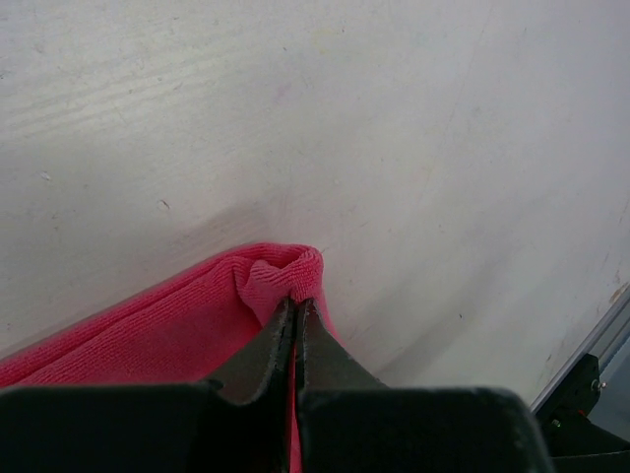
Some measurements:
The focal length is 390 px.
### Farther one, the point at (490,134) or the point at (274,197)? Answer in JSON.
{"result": "point at (490,134)"}

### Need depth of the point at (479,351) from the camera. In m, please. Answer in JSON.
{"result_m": 0.311}

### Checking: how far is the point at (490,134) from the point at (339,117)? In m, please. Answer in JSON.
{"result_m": 0.131}

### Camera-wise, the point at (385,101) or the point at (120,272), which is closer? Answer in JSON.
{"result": "point at (120,272)"}

